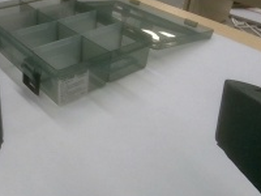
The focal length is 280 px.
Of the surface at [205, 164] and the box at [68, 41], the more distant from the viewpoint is the box at [68, 41].
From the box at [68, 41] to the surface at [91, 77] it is 4.9 centimetres.
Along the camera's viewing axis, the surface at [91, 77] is 27.7 centimetres out.
